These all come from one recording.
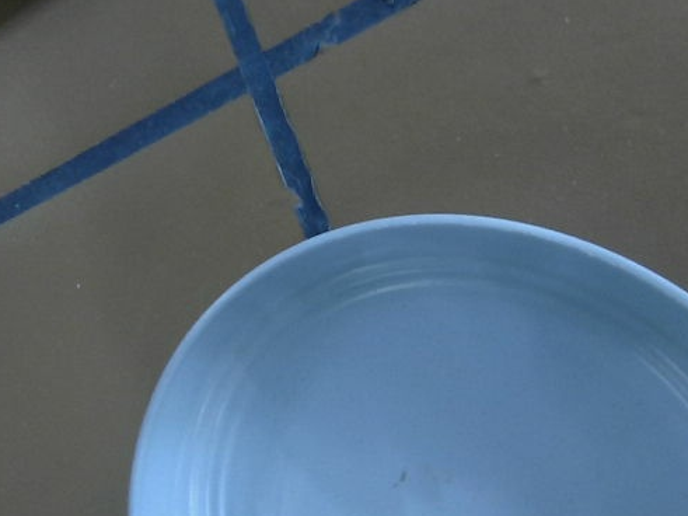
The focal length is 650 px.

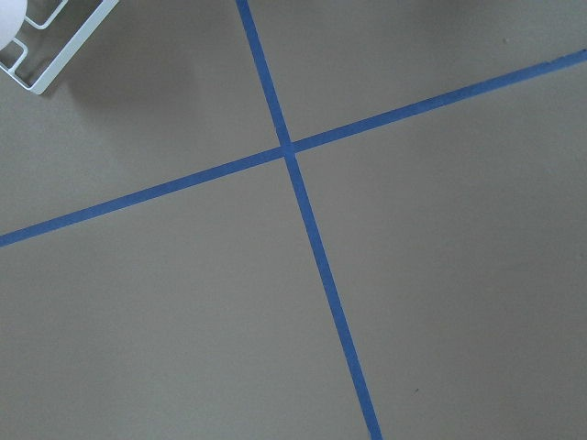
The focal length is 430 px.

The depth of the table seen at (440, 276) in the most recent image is 362 millimetres.
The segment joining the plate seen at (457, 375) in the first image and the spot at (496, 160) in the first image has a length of 64 millimetres.
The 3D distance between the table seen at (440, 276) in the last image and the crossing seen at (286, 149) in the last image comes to 171 millimetres.
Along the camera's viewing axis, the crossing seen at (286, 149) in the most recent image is 375 millimetres out.
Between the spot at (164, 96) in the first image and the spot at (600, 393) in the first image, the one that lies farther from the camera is the spot at (164, 96) in the first image.
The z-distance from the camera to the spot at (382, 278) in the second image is 366 millimetres.
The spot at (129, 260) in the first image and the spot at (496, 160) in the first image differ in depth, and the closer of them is the spot at (496, 160) in the first image.
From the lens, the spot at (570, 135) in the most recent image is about 356 millimetres away.
